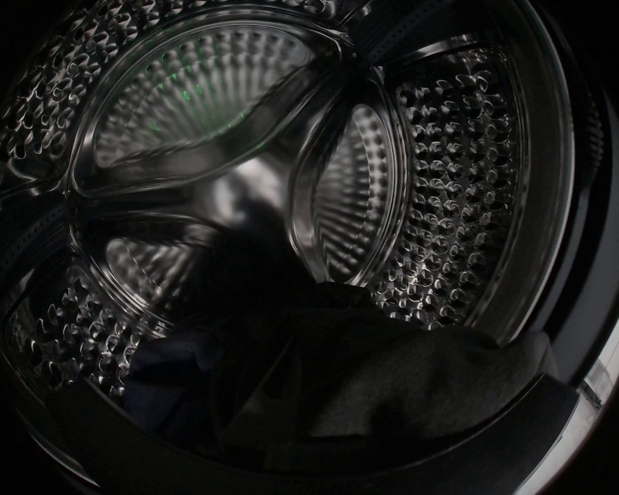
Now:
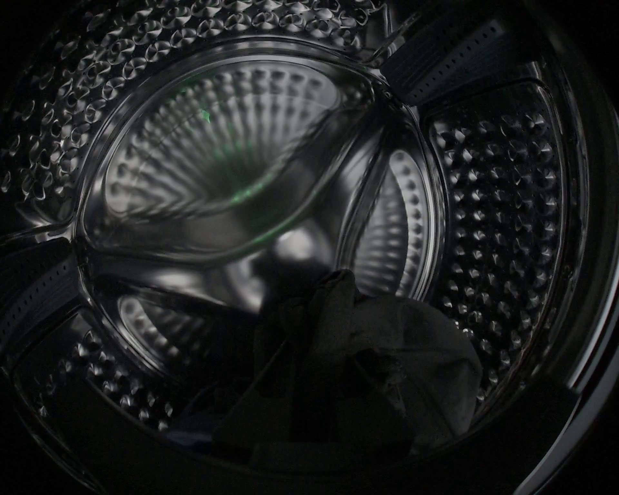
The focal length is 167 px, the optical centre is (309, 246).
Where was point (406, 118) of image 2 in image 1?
[371, 77]
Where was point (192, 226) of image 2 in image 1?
[169, 160]
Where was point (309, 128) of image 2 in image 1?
[277, 80]
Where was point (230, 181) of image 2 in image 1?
[205, 123]
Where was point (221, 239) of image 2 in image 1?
[197, 170]
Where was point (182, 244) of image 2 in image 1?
[164, 178]
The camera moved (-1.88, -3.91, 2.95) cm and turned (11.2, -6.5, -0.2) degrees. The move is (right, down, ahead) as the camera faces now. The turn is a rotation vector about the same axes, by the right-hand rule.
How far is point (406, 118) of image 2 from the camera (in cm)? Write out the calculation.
In image 1: (371, 77)
Lens distortion: too large to triangulate
Depth by eye ~ 17.4 cm
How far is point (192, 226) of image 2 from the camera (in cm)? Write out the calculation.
In image 1: (169, 160)
Lens distortion: too large to triangulate
Depth by eye ~ 12.3 cm
